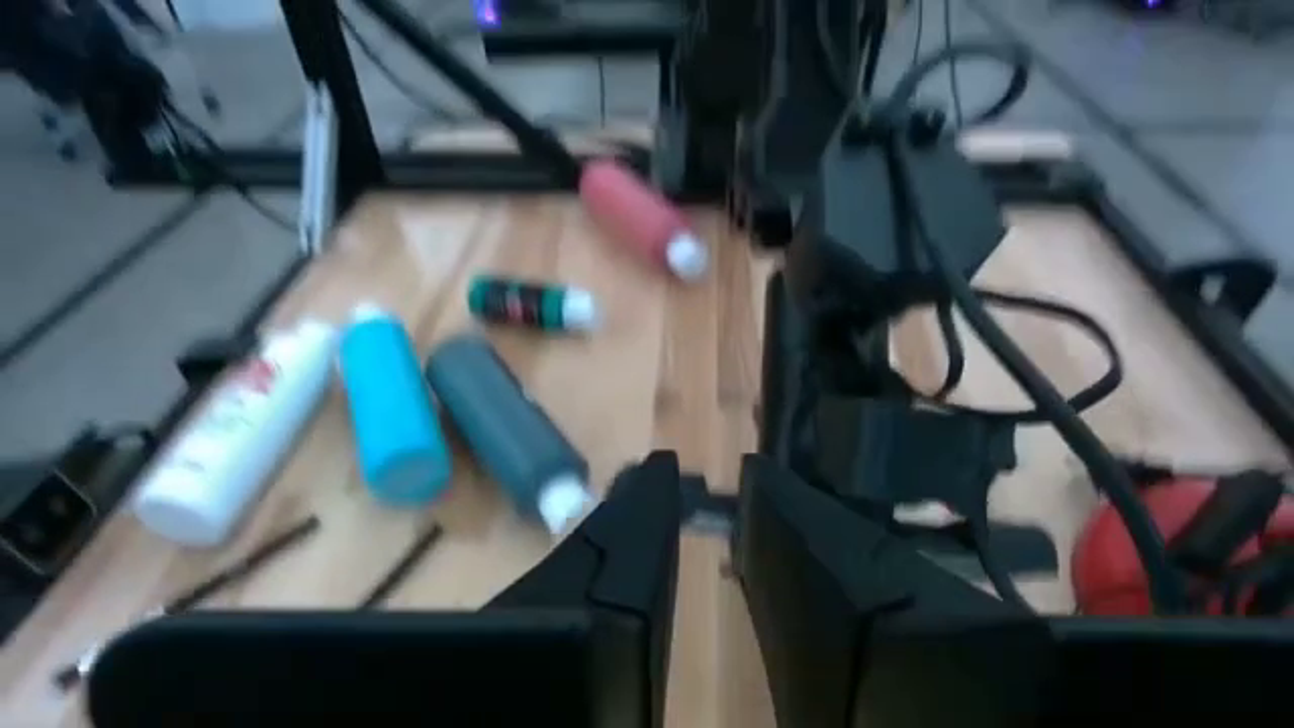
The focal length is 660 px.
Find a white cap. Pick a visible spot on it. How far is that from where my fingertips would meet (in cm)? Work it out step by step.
Where the fingertips would meet: at (710, 478), depth ≈ 10.9 cm
White cap: at (563, 494), depth ≈ 35.5 cm
Forward = object depth - fingertip depth = 35.5 - 10.9 = 24.6 cm
Right of the fingertips ≈ -5.6 cm
Down from the fingertips ≈ 5.0 cm
Straight-line distance = √(forward² + right² + down²) = √(24.6² + (-5.6)² + 5.0²) = 25.7 cm
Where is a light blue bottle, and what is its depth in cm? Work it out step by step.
Position in the image: (401, 447)
Edges: (353, 416), (428, 392)
Span in the image = √((428 - 353)² + (416 - 392)²) = 79 px
True span ≈ 4.6 cm
Distance = focal length · true span / span in the image = 660 · 4.6 / 79 = 38.4 cm
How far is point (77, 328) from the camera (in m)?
1.901
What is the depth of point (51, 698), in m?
0.314
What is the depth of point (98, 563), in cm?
36.7
